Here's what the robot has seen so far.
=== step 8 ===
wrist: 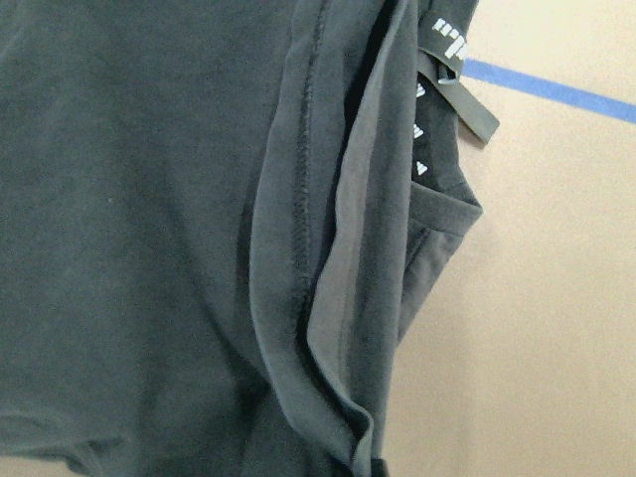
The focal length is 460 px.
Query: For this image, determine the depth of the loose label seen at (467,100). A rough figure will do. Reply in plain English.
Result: Roughly 229 mm from the viewpoint.
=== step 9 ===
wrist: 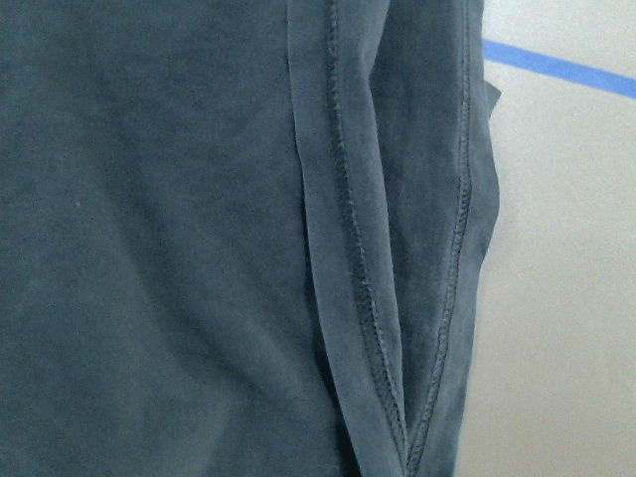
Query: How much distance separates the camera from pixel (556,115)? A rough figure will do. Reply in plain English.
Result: Somewhere near 219 mm.
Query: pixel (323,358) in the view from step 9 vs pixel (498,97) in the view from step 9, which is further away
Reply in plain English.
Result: Probably pixel (498,97) in the view from step 9.
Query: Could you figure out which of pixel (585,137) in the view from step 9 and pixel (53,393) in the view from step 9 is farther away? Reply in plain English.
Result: I'd go with pixel (585,137) in the view from step 9.
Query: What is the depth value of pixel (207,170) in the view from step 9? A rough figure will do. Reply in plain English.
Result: It's about 191 mm away.
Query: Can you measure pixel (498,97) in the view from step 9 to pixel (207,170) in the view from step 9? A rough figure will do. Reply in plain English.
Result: That's roughly 139 mm.
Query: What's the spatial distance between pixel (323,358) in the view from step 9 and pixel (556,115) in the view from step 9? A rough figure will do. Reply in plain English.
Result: About 158 mm.
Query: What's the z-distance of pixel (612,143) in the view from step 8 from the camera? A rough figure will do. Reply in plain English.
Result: Close to 237 mm.
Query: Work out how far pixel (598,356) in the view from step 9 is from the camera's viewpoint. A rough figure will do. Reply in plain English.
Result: It's about 206 mm away.
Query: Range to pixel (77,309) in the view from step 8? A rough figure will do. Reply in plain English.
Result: About 201 mm.
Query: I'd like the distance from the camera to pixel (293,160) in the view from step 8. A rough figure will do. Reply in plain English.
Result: About 207 mm from the camera.
